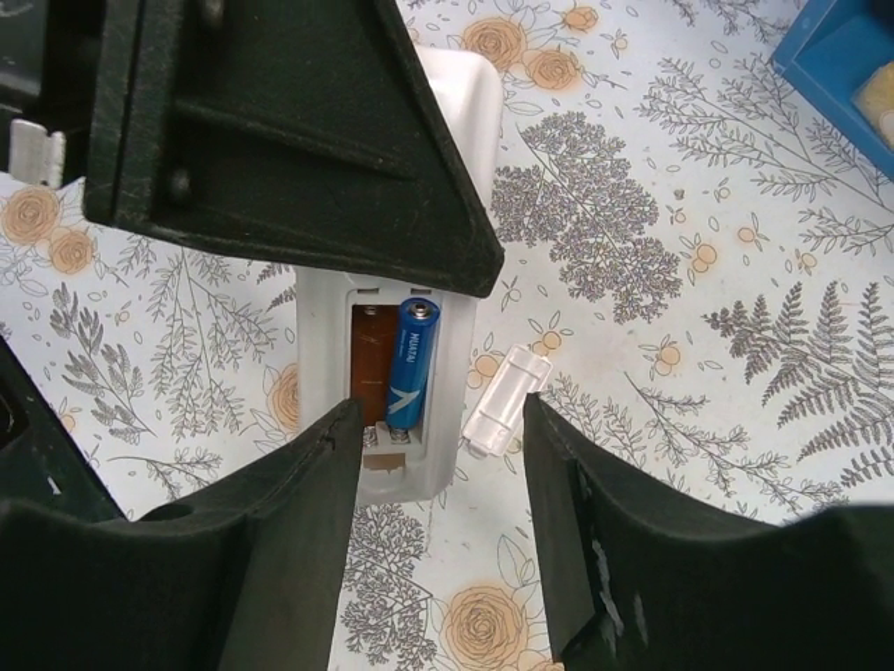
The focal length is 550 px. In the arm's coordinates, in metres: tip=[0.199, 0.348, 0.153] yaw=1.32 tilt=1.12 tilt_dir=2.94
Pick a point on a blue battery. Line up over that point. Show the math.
Blue battery: at (414, 343)
Spot straight below the gripper: (445, 416)
Error right in the image ~ -0.006 m
Error up in the image ~ 0.016 m
Image right, in the arm's axes = (cos(yaw), sin(yaw)) = (cos(1.32), sin(1.32)) = (0.248, 0.969)
Image up, in the arm's axes = (-sin(yaw), cos(yaw)) = (-0.969, 0.248)
Move = error right * image right + error up * image up = -0.006 * (0.248, 0.969) + 0.016 * (-0.969, 0.248) = (-0.017, -0.002) m
Goal = tip + move = (0.199, 0.348) + (-0.017, -0.002) = (0.182, 0.346) m
Distance to move = sqrt((-0.017)**2 + (-0.002)**2) = 0.017 m
Lined up before the move (within 0.02 m)? 0.017 < 0.02, so yes
